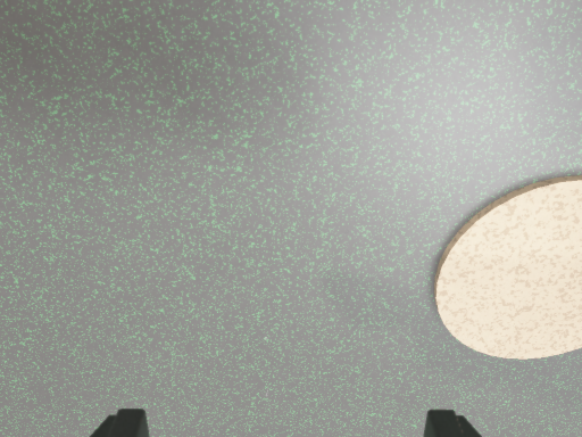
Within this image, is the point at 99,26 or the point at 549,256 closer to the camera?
the point at 99,26

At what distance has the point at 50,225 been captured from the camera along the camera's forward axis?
208 millimetres

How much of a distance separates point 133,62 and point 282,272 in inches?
4.20

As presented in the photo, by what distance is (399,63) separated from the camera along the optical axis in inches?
6.80

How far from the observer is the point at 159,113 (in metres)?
0.182

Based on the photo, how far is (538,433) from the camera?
0.947 ft

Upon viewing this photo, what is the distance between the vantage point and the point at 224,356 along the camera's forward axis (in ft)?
0.826

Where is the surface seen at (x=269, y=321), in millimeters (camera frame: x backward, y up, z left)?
(-239, -50, 10)

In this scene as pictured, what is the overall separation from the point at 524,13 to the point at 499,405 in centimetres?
20.8

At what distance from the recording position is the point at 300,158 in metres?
0.192

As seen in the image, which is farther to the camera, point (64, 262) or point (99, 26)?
point (64, 262)

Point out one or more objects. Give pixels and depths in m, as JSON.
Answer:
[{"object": "coaster", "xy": [517, 273], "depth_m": 0.219}]

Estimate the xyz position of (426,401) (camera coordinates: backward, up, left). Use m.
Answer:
(-0.272, -0.101, -0.075)

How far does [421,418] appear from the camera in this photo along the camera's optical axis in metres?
0.280

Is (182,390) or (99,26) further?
(182,390)

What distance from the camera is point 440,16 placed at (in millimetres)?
165

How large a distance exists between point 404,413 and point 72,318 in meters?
0.184

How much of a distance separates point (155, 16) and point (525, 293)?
19.3cm
